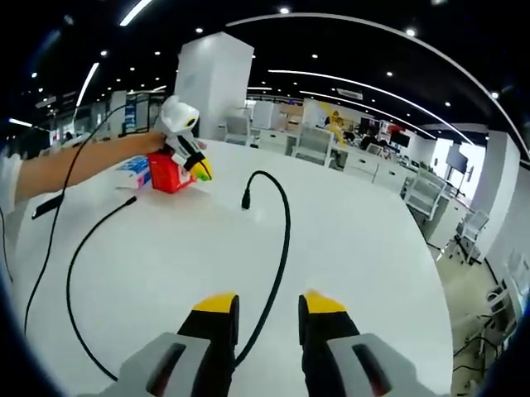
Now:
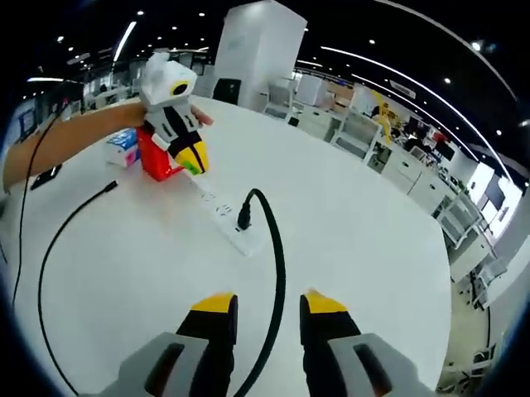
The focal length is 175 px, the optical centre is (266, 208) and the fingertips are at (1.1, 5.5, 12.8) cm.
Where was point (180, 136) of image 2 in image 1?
[192, 155]
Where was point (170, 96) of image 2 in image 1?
[184, 126]
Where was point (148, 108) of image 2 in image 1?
[168, 135]
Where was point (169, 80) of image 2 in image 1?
[186, 114]
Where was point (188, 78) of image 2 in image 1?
[196, 114]
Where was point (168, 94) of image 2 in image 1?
[184, 125]
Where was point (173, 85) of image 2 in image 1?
[189, 118]
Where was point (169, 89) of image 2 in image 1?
[186, 121]
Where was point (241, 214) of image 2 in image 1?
[244, 198]
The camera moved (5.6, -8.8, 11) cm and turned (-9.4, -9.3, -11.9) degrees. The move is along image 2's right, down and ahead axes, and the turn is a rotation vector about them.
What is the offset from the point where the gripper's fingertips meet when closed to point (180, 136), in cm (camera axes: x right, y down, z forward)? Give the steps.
Same point in image 1: (192, 155)
Lens distortion: too large to triangulate
Depth ≈ 22.2 cm
Right of the camera ≈ -12.7 cm
Down from the camera ≈ -10.7 cm
Offset = (right, down, depth) − fingertips = (-12.7, -10.7, 22.2) − (1.1, 5.5, 12.8) = (-13.8, -16.2, 9.4) cm
Would the fingertips close on that exact spot? no
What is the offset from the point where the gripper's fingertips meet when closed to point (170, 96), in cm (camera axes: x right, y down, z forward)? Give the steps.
Same point in image 1: (184, 126)
Lens distortion: too large to triangulate
Depth ≈ 17.6 cm
Right of the camera ≈ -13.2 cm
Down from the camera ≈ -15.4 cm
Offset = (right, down, depth) − fingertips = (-13.2, -15.4, 17.6) − (1.1, 5.5, 12.8) = (-14.3, -20.9, 4.8) cm
Would the fingertips close on that exact spot? no
